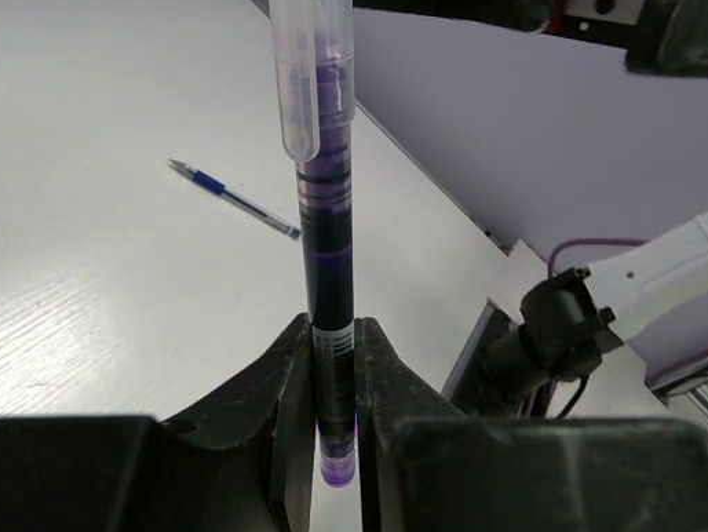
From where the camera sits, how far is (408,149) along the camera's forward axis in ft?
2.701

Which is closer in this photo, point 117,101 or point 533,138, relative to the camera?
point 117,101

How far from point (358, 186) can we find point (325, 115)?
0.553m

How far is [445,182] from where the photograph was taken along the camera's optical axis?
822 millimetres

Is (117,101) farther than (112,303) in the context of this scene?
Yes

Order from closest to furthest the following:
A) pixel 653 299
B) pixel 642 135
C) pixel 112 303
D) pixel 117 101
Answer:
1. pixel 112 303
2. pixel 653 299
3. pixel 117 101
4. pixel 642 135

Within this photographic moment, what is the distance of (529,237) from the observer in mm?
801

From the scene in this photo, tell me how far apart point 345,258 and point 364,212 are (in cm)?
51.1

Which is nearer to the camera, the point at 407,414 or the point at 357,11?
the point at 407,414

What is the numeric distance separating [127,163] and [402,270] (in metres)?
0.296

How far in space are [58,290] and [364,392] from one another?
33.0cm

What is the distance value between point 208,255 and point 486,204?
1.607 feet

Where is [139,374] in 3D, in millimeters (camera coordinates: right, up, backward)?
(-141, -71, -355)

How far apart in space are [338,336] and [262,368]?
2.0 cm

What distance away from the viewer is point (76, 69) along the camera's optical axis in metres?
0.483

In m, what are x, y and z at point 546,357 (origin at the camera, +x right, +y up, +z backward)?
(0.176, -0.084, -0.490)

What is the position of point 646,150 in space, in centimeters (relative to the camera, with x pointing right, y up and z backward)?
(37.6, 14.7, -68.3)

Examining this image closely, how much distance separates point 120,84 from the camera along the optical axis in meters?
0.505

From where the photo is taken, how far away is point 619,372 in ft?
2.451

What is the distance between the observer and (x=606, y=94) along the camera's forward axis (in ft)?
2.218

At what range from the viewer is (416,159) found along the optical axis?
82.3 cm

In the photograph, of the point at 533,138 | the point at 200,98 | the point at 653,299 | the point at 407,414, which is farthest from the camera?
the point at 533,138

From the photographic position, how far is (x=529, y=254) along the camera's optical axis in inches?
31.22
